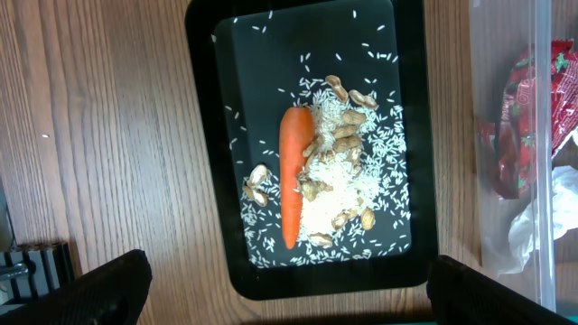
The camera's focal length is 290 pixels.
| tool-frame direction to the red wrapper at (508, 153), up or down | Down |
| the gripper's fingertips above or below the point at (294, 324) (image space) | Above |
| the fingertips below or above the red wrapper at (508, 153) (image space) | Below |
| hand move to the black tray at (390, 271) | Right 4 in; down 6 in; forward 6 in |
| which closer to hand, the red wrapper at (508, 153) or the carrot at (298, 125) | The carrot |
